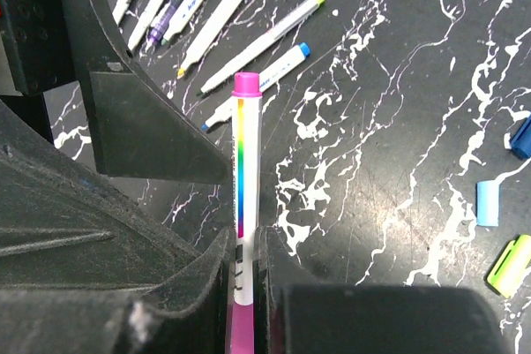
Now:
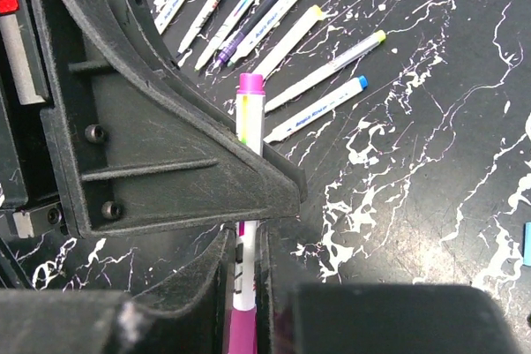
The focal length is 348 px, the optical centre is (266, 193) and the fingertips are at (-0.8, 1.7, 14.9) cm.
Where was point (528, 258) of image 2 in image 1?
[482, 218]
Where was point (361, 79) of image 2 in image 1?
[302, 47]
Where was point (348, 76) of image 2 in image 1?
[290, 44]
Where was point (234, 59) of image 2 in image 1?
[167, 36]
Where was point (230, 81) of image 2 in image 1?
[166, 61]
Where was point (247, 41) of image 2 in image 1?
[179, 15]
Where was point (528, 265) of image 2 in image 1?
[482, 225]
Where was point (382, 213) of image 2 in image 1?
[335, 187]
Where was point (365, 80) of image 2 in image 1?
[307, 48]
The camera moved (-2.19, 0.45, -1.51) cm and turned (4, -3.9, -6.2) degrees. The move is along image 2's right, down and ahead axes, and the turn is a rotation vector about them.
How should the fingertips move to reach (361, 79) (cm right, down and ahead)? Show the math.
Match in image 1: (302, 47)
Lens distortion: small
Corrected for the turn = (302, 47) rotated by (-4, 3.9, 6.2) degrees = (339, 79)
Parallax in x = 339 - 361 = -22 px
Pixels from centre = 339 - 266 = 73 px
Depth = (focal length · move right - pixels from centre · move ahead) / parallax = (348 · (-2.19) - 73 · (-1.51)) / (-22) = (-762.12 - (-110.23)) / (-22) = -651.89 / (-22) = 29.6 cm
Right of the camera = (x - centre x) · depth / focal length = (361 - 266) · 29.6 / 348 = 8.1 cm
Down from the camera = (y - centre y) · depth / focal length = (79 - 193) · 29.6 / 348 = -9.7 cm
Offset = (right, down, depth) - fingertips = (8.1, -9.7, 29.6) - (-0.8, 1.7, 14.9) = (8.9, -11.4, 14.7) cm
Between the fingers? no
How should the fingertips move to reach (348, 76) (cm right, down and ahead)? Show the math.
Match in image 1: (290, 44)
Lens distortion: small
Corrected for the turn = (290, 44) rotated by (-4, 3.9, 6.2) degrees = (327, 75)
Parallax in x = 327 - 348 = -21 px
Pixels from centre = 327 - 266 = 61 px
Depth = (focal length · move right - pixels from centre · move ahead) / parallax = (348 · (-2.19) - 61 · (-1.51)) / (-21) = (-762.12 - (-92.11)) / (-21) = -670.01 / (-21) = 31.9 cm
Right of the camera = (x - centre x) · depth / focal length = (348 - 266) · 31.9 / 348 = 7.5 cm
Down from the camera = (y - centre y) · depth / focal length = (76 - 193) · 31.9 / 348 = -10.7 cm
Offset = (right, down, depth) - fingertips = (7.5, -10.7, 31.9) - (-0.8, 1.7, 14.9) = (8.3, -12.4, 17.0) cm
Between the fingers? no
